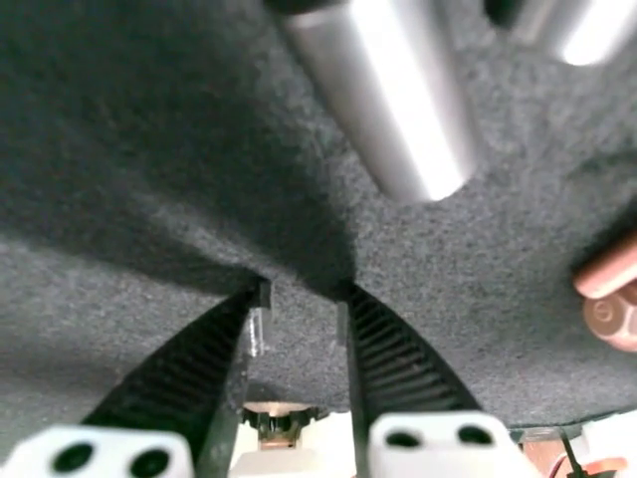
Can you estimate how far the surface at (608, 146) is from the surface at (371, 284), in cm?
~6.8 cm
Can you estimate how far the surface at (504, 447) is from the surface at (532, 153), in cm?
~5.5 cm
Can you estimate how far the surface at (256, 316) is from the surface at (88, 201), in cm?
~5.0 cm
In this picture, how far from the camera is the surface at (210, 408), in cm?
~8.6 cm
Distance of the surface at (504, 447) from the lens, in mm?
~73 mm
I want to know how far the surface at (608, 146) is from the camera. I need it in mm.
~90 mm
